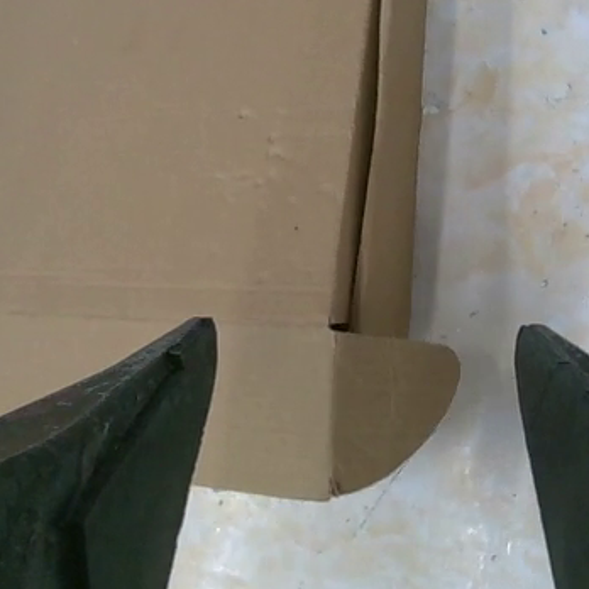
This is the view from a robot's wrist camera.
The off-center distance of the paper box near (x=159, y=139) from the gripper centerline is 8.6 cm to the left.
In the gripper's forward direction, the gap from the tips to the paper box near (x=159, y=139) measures 13.6 cm.
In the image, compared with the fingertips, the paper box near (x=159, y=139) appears higher.
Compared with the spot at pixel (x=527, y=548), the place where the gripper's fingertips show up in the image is higher.
